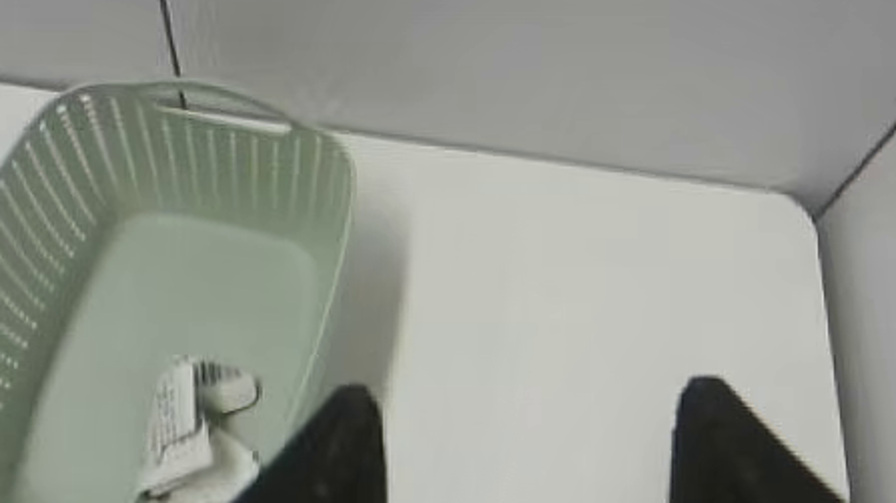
the basket at pixel x=19, y=311 depth along approach from the jaw tips	307 mm
the basket at pixel x=19, y=311 left-right relation to gripper	left
